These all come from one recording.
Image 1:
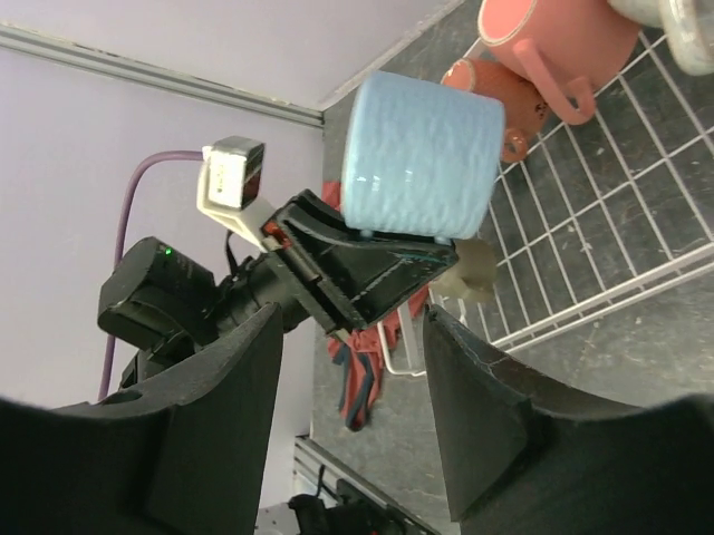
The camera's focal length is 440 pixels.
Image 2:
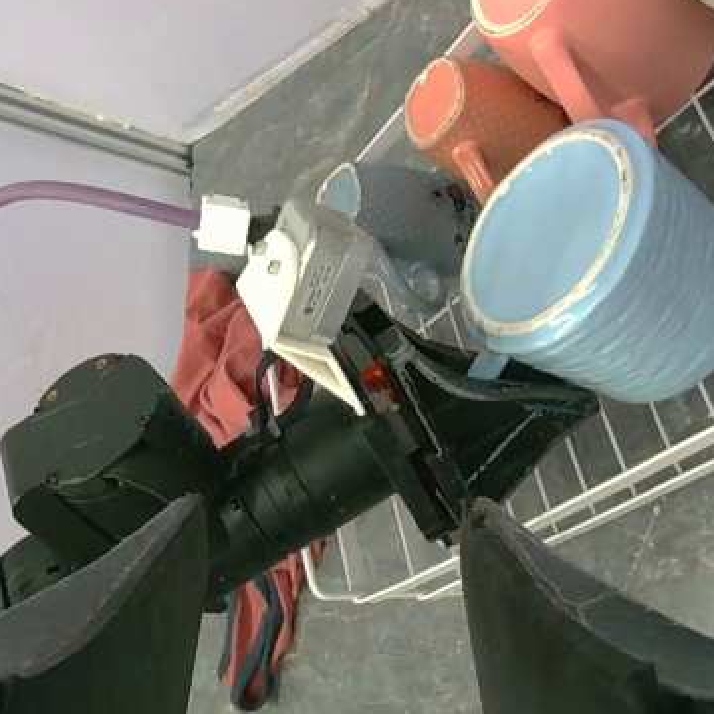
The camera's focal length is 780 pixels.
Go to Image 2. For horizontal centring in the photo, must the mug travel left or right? left
